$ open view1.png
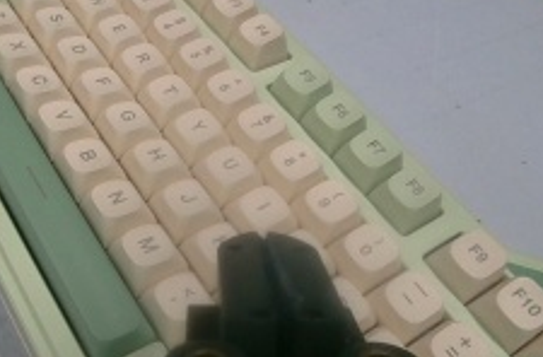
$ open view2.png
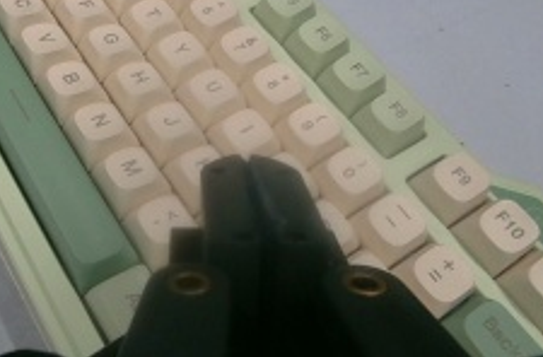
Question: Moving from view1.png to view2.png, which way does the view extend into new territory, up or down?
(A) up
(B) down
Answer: B

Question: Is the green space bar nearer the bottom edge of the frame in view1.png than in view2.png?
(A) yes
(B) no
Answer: A

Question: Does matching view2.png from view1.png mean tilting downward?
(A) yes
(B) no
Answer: A

